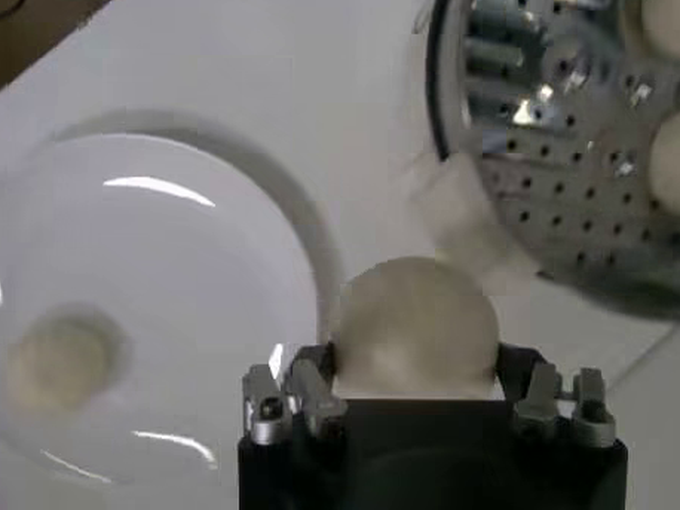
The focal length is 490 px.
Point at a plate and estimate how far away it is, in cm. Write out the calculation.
Position in the image: (125, 234)
Edge pixels: (30, 459), (210, 156)
Apparent size = √((210 - 30)² + (459 - 156)²) = 352 px
True size ≈ 33.0 cm
Depth = focal length × true size / apparent size = 490 × 33.0 / 352 = 45.9 cm
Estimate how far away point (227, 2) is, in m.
0.418
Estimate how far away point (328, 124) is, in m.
0.448
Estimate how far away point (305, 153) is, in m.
0.449
